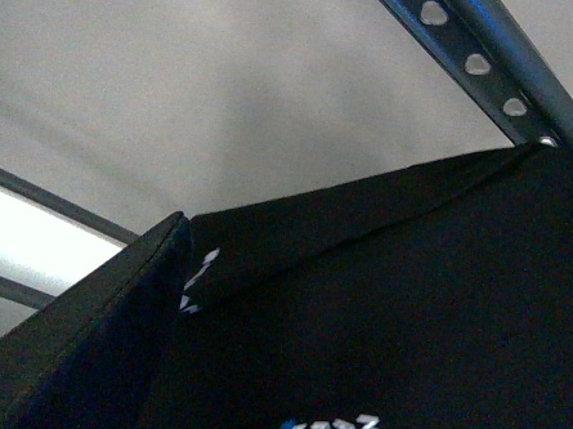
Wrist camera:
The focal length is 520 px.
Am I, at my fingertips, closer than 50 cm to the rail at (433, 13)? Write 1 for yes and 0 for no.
1

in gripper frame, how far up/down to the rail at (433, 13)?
down: 2.6 cm

